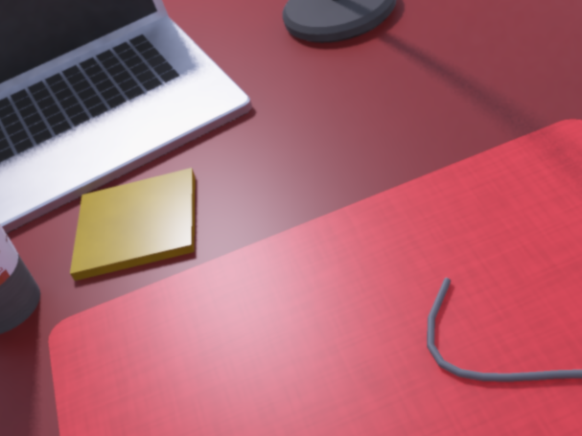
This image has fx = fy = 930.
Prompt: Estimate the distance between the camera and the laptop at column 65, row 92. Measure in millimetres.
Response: 933 mm

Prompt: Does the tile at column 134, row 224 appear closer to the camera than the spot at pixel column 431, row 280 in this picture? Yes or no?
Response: No

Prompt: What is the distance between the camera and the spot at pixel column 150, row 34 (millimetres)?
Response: 984 mm

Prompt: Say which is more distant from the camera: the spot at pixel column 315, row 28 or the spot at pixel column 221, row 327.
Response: The spot at pixel column 315, row 28

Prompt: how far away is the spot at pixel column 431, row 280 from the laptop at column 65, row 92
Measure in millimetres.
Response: 468 mm

